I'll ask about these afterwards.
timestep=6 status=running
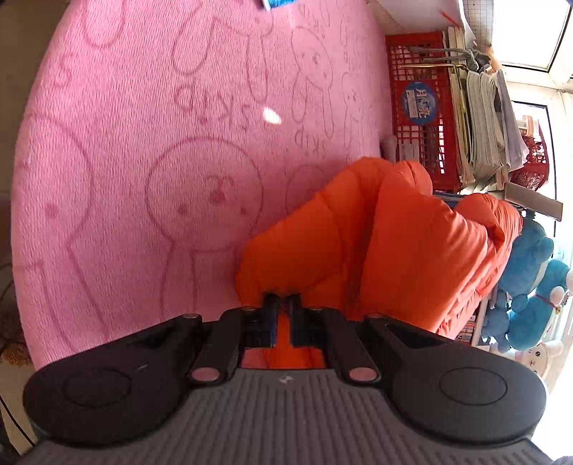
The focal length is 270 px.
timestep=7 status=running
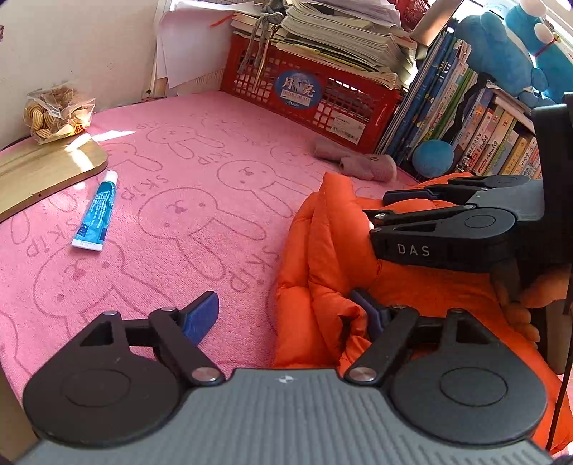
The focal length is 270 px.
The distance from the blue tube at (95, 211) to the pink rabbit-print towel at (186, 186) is 93 millimetres.
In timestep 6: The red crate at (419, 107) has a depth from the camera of 467 millimetres.
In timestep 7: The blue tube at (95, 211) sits 179 millimetres from the camera.
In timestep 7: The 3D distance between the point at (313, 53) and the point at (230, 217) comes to 309 millimetres.
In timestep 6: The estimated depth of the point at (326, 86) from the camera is 227 millimetres.
